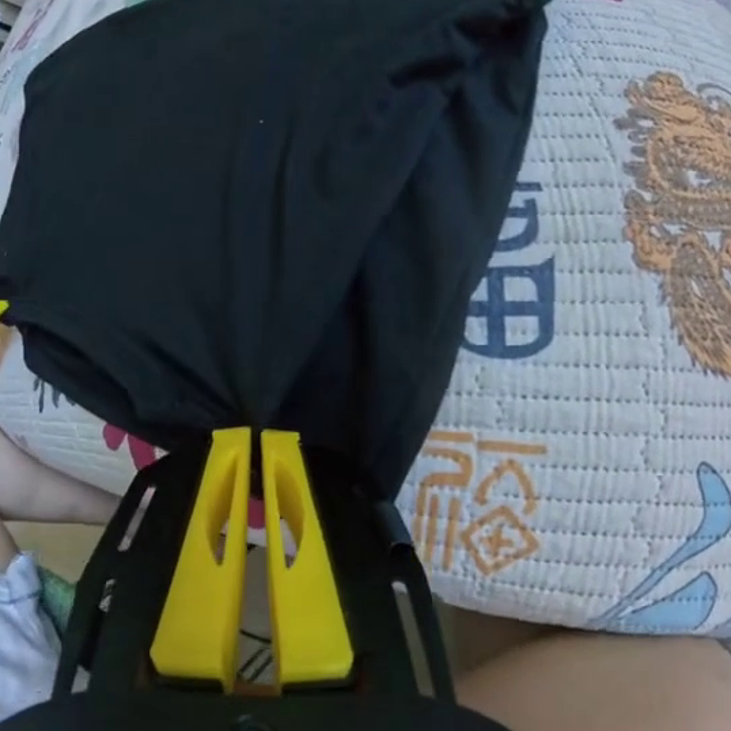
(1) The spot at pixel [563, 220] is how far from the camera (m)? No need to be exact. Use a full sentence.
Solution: From the viewpoint of this photo, the spot at pixel [563, 220] is 0.15 m away.
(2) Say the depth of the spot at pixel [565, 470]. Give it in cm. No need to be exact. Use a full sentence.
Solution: The camera sees the spot at pixel [565, 470] at a depth of 13 cm.
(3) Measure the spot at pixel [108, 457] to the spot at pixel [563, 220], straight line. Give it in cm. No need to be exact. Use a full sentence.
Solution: A straight line from the spot at pixel [108, 457] to the spot at pixel [563, 220] would be 29 cm long.
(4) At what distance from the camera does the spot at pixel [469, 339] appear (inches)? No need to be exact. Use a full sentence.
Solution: The range from the camera to the spot at pixel [469, 339] is 6 in.
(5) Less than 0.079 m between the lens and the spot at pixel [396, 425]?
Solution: no
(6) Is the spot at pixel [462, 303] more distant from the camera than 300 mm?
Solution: no
